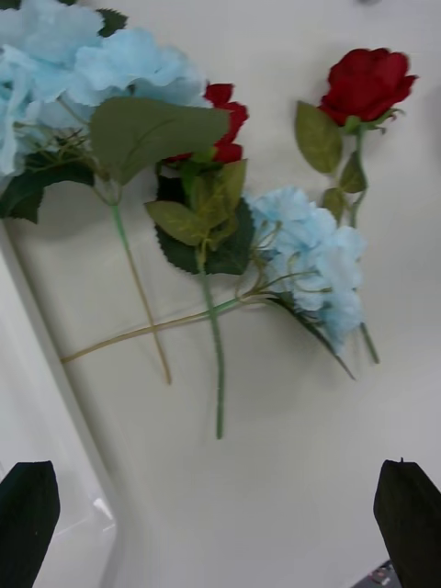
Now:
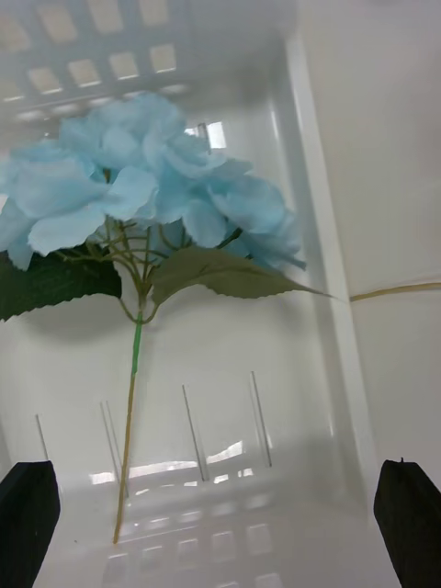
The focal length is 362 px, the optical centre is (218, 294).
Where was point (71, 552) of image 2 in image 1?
out of view
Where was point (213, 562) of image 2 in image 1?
out of view
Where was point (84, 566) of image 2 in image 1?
out of view
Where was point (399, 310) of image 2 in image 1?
[121, 354]
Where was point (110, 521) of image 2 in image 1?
out of view
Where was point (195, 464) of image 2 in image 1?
out of view
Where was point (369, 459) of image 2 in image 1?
[93, 490]
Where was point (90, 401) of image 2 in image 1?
out of view
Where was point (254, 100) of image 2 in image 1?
out of view
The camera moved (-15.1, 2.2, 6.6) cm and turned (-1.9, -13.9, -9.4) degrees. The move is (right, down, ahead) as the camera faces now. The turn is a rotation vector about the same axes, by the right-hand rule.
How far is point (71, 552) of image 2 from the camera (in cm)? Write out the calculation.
Match in image 1: out of view, so can't triangulate
Depth ≈ 25.2 cm
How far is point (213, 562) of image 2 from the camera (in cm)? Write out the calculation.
Match in image 1: out of view, so can't triangulate
Depth ≈ 23.7 cm
